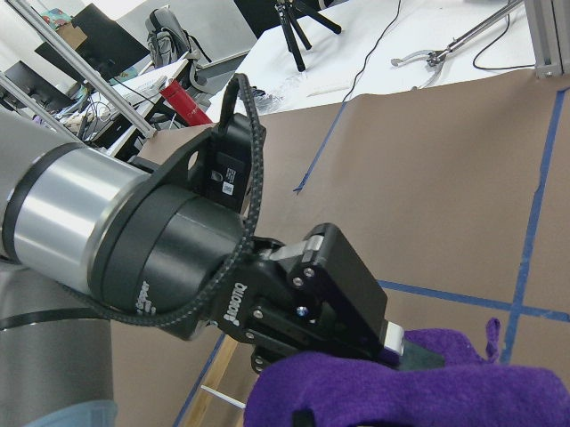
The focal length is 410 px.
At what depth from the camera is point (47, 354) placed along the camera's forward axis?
0.847 feet

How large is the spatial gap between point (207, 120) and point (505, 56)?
867 mm

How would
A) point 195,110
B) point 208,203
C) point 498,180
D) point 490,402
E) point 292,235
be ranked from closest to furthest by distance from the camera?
point 490,402 < point 208,203 < point 498,180 < point 292,235 < point 195,110

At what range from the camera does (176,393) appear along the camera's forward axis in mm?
651

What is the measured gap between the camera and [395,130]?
0.741m

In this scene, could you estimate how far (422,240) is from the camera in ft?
1.871

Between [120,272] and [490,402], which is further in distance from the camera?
[120,272]

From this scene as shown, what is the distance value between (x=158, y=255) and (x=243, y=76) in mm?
108

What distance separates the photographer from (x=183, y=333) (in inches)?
8.45

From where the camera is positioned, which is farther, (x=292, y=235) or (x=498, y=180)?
(x=292, y=235)

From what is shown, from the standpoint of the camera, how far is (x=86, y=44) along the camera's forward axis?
1.973 metres

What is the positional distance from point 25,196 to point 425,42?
1.052 metres

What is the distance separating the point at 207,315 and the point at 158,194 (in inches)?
2.75

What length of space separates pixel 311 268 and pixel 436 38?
102.3cm

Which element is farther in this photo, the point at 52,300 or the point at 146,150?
the point at 146,150

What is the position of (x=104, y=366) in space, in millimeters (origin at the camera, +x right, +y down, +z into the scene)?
(-124, 106, 282)

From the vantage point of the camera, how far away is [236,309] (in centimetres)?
21.9

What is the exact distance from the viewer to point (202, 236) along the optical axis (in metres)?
0.209

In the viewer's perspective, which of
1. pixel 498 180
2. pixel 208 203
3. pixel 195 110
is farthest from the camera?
pixel 195 110

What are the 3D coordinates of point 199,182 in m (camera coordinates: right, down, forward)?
(-0.057, -0.020, 0.273)

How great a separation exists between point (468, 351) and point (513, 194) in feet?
1.246

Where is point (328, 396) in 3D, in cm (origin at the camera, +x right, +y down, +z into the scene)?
(1.6, 7.1, 15.8)

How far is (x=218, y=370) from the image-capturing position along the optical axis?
1.504ft
